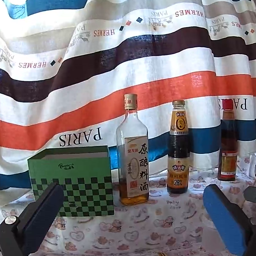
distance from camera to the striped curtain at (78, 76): 359 mm
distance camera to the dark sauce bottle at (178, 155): 411 mm
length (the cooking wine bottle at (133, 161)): 257 mm
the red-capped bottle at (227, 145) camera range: 453 mm
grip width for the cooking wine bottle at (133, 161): 70 mm
